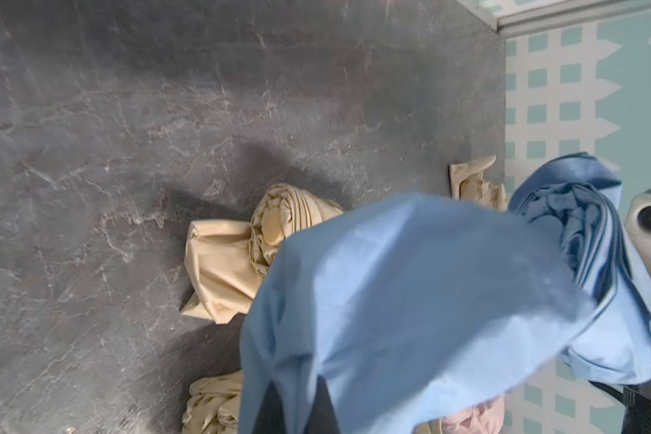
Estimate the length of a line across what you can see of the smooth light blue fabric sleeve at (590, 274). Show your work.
True size ≈ 12.3 cm
Edge pixels: (552, 161), (628, 383)
Size in the image = √((628 − 552)² + (383 − 161)²) = 235 px
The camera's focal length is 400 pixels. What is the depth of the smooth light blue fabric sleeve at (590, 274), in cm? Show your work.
Distance = focal length × true size ÷ size in the image = 400 × 12.3 ÷ 235 = 20.9 cm
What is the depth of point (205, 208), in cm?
24.9
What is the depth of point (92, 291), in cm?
20.0
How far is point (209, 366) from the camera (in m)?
0.253
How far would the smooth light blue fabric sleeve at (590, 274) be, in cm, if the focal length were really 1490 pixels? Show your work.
Distance = focal length × true size ÷ size in the image = 1490 × 12.3 ÷ 235 = 78.0 cm
